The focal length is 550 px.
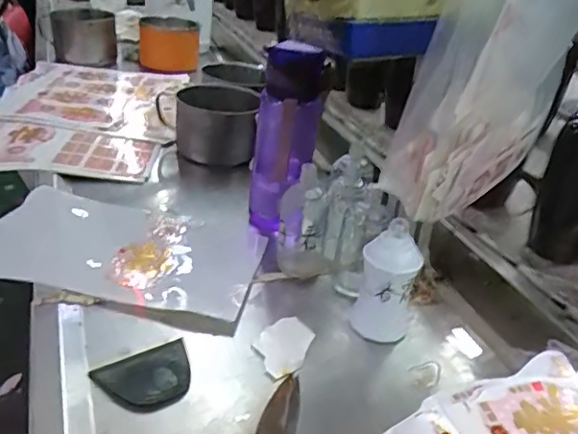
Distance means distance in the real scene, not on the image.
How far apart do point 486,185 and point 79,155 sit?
0.518 m

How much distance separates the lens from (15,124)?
0.802 metres

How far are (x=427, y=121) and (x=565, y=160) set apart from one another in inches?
9.71

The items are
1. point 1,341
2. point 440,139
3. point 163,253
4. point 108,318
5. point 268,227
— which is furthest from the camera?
point 1,341

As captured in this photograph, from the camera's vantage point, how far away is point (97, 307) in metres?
0.526

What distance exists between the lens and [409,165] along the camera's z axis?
47.9 cm

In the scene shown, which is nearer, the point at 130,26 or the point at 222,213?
the point at 222,213

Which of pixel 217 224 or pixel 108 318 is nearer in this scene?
pixel 108 318

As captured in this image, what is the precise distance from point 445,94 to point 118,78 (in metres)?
0.702

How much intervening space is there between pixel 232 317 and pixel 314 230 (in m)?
0.126

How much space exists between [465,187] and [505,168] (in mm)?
71

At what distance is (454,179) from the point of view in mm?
481

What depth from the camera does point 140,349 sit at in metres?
0.488

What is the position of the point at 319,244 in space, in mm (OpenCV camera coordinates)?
(33, 30, 600)

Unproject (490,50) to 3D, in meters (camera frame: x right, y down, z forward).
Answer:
(0.162, -0.134, 0.445)

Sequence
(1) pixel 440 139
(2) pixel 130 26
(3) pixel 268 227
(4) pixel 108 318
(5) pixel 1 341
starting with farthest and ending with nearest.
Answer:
1. (5) pixel 1 341
2. (2) pixel 130 26
3. (3) pixel 268 227
4. (4) pixel 108 318
5. (1) pixel 440 139

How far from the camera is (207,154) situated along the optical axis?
2.578ft

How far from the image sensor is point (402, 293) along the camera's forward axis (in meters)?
0.523

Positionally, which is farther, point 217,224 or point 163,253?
point 217,224

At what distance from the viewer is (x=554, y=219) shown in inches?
24.96

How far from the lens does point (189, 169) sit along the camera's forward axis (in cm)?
80.2

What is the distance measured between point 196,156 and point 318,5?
37.6 cm

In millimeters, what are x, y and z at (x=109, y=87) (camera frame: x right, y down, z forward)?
(-314, -227, 979)
